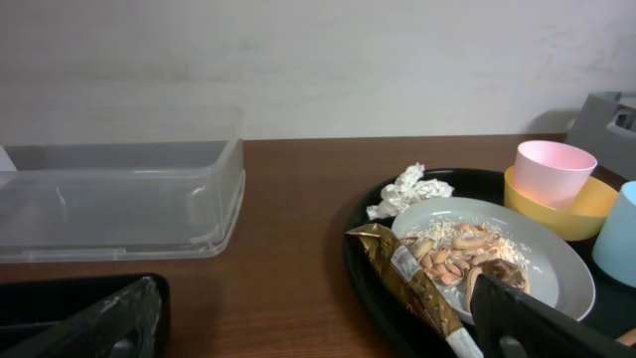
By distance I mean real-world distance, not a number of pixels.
**Q: distance between the spot at pixel [489, 221] and the spot at pixel [40, 210]? Answer in a sentence.**
The distance from the spot at pixel [489, 221] to the spot at pixel [40, 210] is 48.6 cm.

**Depth reading at the spot at pixel [510, 236]? Answer in a sentence.**
The distance between the lens and the spot at pixel [510, 236] is 36.9 cm.

**Which has the larger distance to the camera, the spot at pixel [151, 64] or the spot at pixel [296, 274]? Answer in a sentence.**
Checking the spot at pixel [151, 64] against the spot at pixel [296, 274], the farther from the camera turns out to be the spot at pixel [151, 64].

**how far away is the spot at pixel [601, 68] from the spot at pixel [296, 274]
Answer in a sentence.**
The vector from the spot at pixel [296, 274] to the spot at pixel [601, 68] has a length of 71.0 cm.

**Which is the closer of the two, the spot at pixel [40, 210] or the spot at pixel [40, 94]? Answer in a sentence.**
Between the spot at pixel [40, 210] and the spot at pixel [40, 94], the lens is nearest to the spot at pixel [40, 210].

**which one closer to camera, the spot at pixel [489, 221] or the spot at pixel [601, 68]? Answer in a sentence.**
From the camera's viewpoint, the closer of the spot at pixel [489, 221] and the spot at pixel [601, 68] is the spot at pixel [489, 221].

**Please give distance of the spot at pixel [40, 94] from the spot at pixel [510, 236]. Answer in a sentence.**
The distance separating the spot at pixel [40, 94] and the spot at pixel [510, 236] is roughly 74.9 cm.

